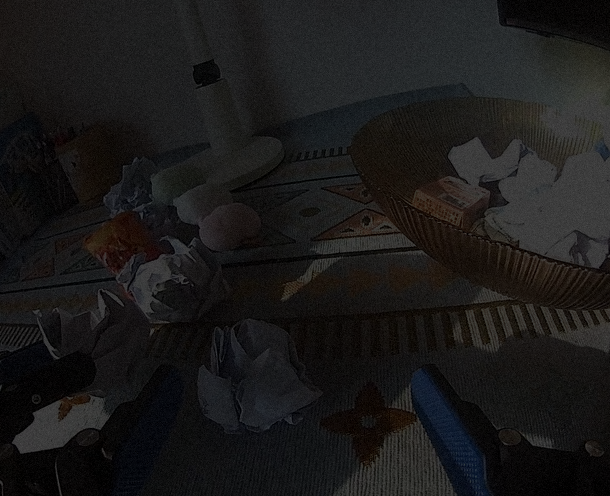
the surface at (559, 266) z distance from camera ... 3.8 inches
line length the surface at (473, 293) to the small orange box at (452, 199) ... 2.7 inches
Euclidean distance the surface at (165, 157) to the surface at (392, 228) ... 16.3 inches
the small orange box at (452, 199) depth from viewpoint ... 8.4 inches
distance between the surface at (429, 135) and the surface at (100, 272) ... 13.7 inches
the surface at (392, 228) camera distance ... 9.9 inches
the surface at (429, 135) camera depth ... 11.2 inches
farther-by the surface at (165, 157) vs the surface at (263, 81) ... 2.7 inches
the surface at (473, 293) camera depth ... 7.3 inches
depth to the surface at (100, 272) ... 11.4 inches
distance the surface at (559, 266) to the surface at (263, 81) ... 17.5 inches
